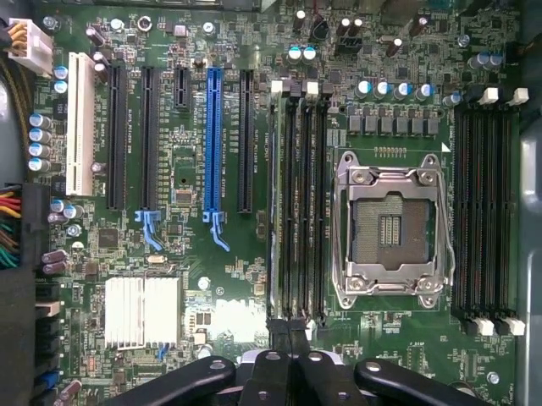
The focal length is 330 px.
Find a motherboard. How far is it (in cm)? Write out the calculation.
Pixel: (309, 164)
Endpoints: (51, 204), (516, 203)
Span in the image = √((516 - 51)² + (204 - 203)²) = 465 px
Actual span ≈ 30.8 cm
Depth = focal length × actual span / span in the image = 330 × 30.8 / 465 = 21.9 cm
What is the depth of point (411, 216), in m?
0.22
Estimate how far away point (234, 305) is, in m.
0.22
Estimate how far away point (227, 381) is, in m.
0.10
